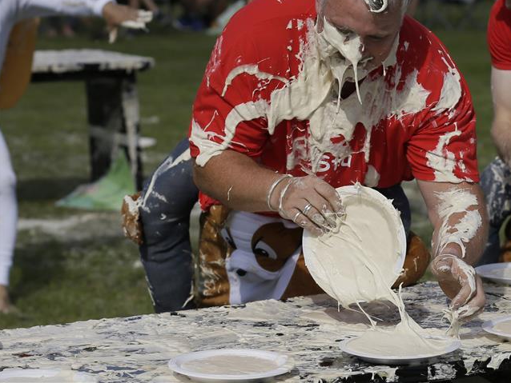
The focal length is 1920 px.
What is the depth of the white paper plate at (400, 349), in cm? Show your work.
Endpoints: (342, 341), (452, 352)
Physical size ≈ 27.6 cm
Apparent size = √((452 - 342)² + (352 - 341)²) = 111 px
Distance from the camera = focal length · physical size / apparent size = 1920 · 27.6 / 111 = 477.4 cm
